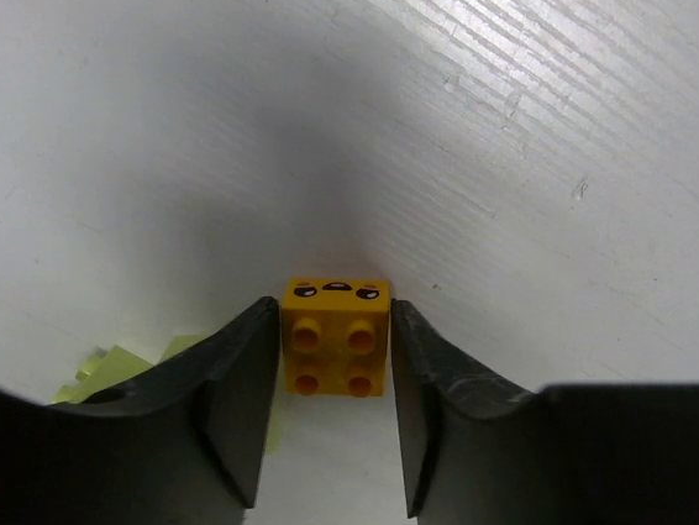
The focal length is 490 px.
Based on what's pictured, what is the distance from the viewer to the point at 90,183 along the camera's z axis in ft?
0.48

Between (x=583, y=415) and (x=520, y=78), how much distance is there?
11.8 centimetres

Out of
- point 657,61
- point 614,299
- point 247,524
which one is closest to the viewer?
point 247,524

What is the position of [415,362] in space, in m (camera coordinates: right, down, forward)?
(0.013, 0.019, 0.094)

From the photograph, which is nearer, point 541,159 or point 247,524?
point 247,524

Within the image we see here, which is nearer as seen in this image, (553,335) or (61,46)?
(61,46)

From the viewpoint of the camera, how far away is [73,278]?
161 mm

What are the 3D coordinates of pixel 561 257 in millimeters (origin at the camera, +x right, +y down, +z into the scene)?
(66, -2, 151)

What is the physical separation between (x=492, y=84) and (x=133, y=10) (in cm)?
9.8

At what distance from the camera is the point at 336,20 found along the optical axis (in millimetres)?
125

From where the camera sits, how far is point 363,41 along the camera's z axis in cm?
12.7

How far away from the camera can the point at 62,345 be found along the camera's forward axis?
172 mm

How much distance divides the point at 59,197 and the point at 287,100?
0.255ft

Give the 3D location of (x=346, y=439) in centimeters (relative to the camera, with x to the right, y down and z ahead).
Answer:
(-0.1, 6.7, 18.5)

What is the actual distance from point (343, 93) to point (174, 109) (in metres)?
0.05

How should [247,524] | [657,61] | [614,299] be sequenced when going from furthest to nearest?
[614,299]
[657,61]
[247,524]

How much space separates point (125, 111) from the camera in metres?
0.14

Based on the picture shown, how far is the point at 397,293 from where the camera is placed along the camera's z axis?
0.16 m

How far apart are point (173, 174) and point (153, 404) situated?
91mm

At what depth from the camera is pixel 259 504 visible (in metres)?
0.20

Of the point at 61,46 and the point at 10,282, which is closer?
the point at 61,46

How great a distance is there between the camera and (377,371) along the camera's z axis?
14.7 cm

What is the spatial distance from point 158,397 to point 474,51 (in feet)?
0.37
